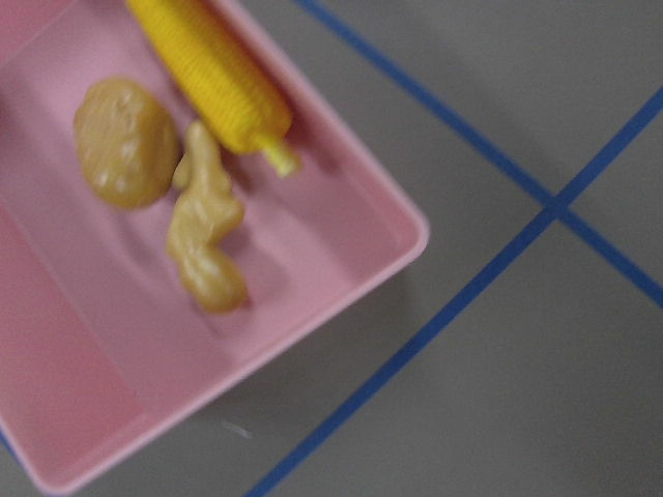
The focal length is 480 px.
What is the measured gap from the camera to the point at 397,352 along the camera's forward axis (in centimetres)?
31.3

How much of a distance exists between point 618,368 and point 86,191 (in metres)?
0.372

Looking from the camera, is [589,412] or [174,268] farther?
[174,268]

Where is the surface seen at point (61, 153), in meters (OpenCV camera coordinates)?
(-0.196, -0.071, 0.348)

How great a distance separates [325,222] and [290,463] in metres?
0.162

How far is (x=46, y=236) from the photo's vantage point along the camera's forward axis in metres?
0.346

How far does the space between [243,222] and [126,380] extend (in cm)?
13.6

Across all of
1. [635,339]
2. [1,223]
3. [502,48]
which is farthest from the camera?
[1,223]

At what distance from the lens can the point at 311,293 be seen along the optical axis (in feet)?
1.049

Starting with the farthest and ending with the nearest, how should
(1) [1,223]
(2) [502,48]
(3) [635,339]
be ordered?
(1) [1,223]
(2) [502,48]
(3) [635,339]

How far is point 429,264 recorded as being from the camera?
313 millimetres

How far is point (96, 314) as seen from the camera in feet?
1.104

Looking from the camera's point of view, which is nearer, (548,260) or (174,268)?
(548,260)

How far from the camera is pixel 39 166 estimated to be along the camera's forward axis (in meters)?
0.350

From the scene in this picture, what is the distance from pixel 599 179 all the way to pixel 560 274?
65 millimetres

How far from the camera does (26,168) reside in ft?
1.153

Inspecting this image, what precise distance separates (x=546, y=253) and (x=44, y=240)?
345 millimetres

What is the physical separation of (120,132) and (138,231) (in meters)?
0.072

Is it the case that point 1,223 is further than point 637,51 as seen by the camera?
Yes

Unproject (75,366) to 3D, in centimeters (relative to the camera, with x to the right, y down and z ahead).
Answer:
(-16.5, 7.4, 30.9)

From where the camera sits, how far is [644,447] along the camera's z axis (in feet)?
0.947

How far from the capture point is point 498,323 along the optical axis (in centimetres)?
30.5

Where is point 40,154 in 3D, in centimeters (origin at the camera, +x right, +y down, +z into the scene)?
(-21.2, -7.0, 35.0)
